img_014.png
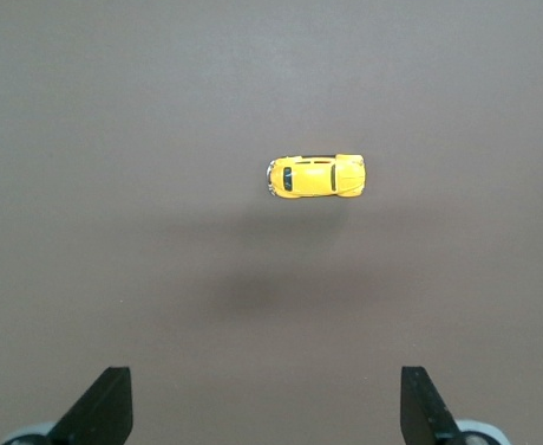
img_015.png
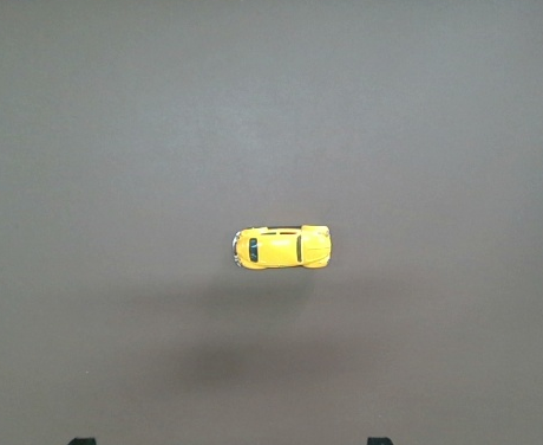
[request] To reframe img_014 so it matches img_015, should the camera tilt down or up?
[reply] up
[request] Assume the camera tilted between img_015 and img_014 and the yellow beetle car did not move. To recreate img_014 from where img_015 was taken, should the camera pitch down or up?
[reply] down
